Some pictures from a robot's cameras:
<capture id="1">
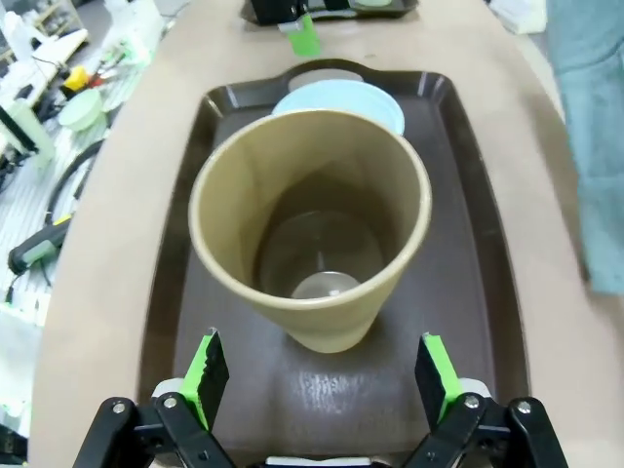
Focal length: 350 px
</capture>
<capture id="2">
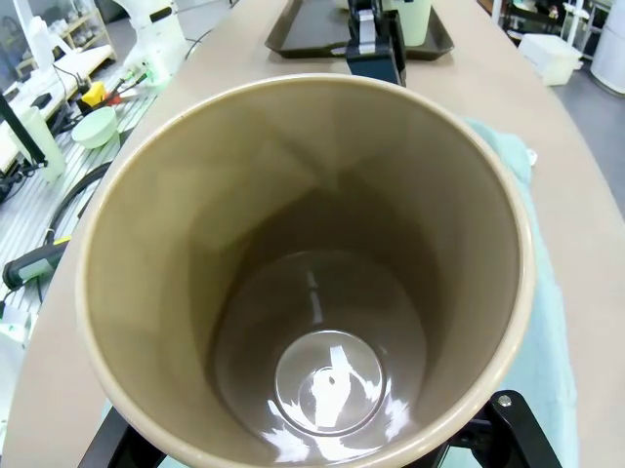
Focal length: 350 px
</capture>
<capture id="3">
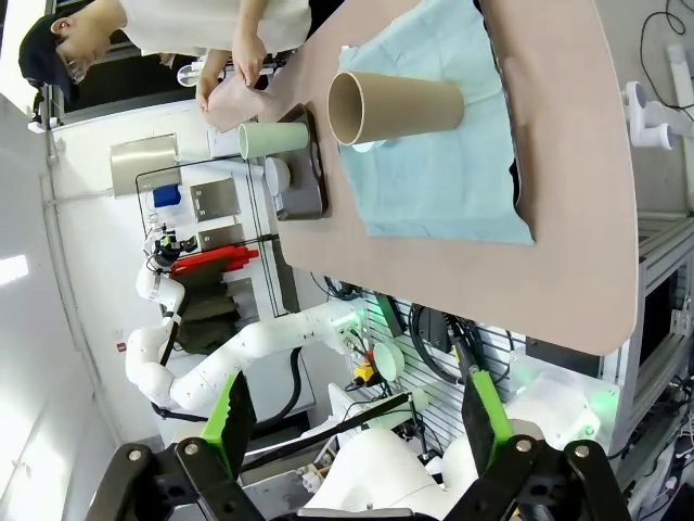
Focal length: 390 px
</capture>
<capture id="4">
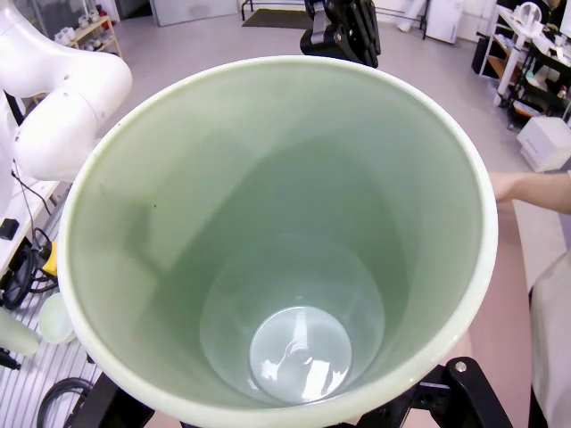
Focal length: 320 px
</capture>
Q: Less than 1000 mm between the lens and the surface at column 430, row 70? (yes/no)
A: no
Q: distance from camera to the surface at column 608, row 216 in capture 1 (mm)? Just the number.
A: 213
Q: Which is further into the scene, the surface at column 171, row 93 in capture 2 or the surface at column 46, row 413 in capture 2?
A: surface at column 171, row 93 in capture 2
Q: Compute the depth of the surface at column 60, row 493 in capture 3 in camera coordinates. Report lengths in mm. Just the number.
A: 1995
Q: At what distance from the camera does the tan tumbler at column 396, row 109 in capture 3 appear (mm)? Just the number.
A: 412
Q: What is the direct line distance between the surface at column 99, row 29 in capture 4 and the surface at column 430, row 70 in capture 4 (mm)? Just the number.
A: 3059
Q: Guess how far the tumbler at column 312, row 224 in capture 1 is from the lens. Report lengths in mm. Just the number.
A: 212
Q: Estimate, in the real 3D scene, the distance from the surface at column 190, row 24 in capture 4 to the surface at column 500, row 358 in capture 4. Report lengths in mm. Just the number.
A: 4122
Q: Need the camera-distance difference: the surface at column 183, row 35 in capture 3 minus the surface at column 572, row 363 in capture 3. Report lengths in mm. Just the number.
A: 244
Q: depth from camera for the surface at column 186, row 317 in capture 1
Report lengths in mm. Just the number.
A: 273
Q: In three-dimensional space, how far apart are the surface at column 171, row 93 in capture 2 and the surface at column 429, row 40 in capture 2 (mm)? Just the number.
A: 414
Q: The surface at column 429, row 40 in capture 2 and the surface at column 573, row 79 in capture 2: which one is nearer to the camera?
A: surface at column 429, row 40 in capture 2
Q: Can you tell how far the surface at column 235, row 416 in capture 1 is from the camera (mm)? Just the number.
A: 234
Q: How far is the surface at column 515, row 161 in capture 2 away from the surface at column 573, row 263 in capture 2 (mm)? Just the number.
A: 124
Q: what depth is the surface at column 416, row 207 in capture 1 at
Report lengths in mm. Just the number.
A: 127
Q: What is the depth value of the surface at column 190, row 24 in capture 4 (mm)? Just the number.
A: 3246
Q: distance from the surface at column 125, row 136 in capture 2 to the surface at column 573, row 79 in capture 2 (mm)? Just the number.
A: 2956
